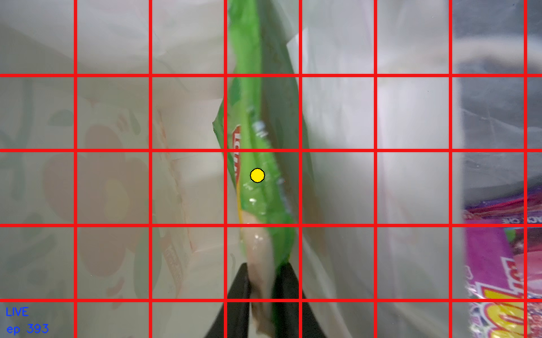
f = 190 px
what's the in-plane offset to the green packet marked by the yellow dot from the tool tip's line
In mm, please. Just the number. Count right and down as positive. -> (-1, -51)
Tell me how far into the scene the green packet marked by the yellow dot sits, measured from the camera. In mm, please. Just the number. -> 72
